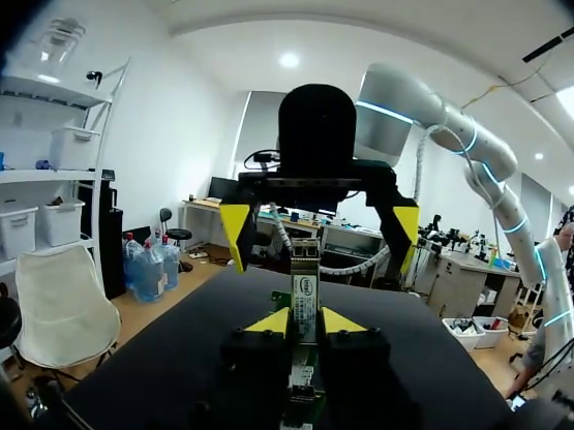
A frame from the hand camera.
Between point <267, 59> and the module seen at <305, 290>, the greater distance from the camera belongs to point <267, 59>.
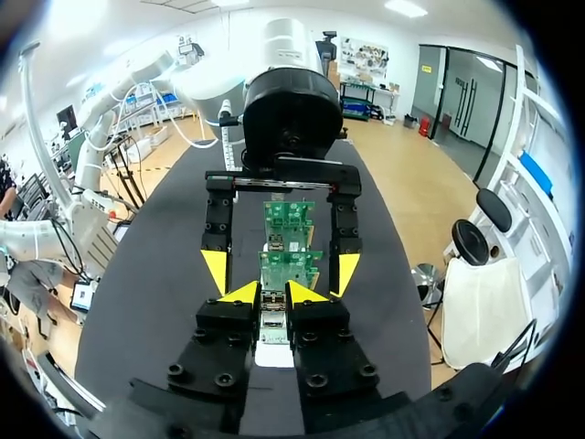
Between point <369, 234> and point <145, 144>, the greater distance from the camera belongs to point <145, 144>.
